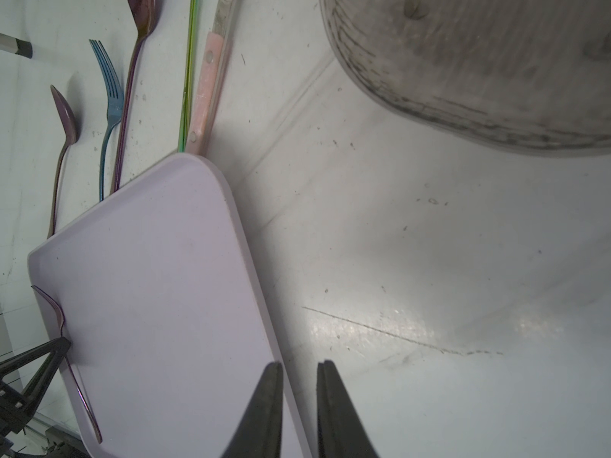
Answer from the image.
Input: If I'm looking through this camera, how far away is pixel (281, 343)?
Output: 6.6 inches
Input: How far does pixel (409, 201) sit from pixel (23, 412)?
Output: 16.5 inches
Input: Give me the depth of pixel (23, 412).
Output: 10.4 inches
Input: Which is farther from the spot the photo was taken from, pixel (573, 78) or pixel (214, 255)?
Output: pixel (214, 255)
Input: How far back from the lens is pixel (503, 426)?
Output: 4.6 inches
